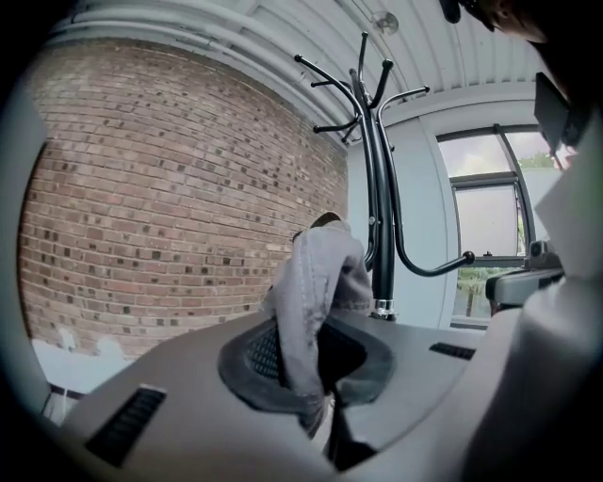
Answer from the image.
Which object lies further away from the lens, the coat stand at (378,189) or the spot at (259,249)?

The spot at (259,249).

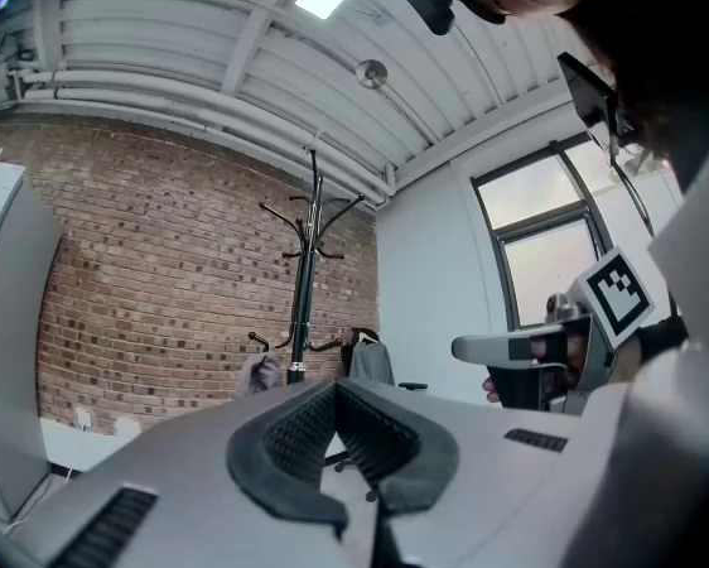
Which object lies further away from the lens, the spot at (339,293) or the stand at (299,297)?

The spot at (339,293).

